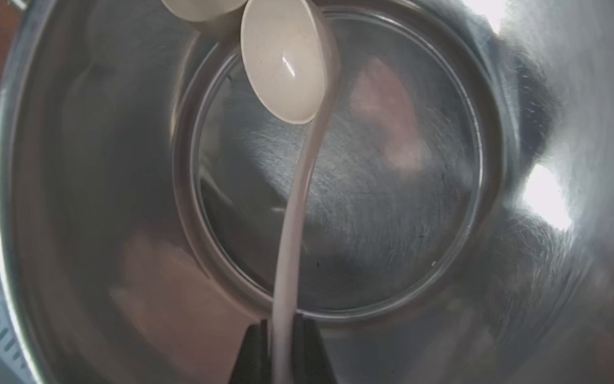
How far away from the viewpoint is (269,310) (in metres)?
0.25

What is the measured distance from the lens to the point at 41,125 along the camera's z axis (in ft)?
0.36

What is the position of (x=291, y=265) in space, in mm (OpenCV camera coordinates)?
(-6, 22, 109)

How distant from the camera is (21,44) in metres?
0.09

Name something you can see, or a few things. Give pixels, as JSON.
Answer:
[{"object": "cream spoon", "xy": [284, 65]}]

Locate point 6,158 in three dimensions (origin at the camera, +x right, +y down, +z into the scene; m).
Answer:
(-0.100, -0.010, 0.095)

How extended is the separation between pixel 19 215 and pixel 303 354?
0.11 meters

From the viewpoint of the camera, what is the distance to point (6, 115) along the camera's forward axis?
0.300 feet

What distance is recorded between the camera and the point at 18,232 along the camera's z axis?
10.3cm

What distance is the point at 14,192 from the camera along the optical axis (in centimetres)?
10.0

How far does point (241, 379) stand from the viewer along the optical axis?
73 mm

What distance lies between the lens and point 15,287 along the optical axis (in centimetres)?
10.3
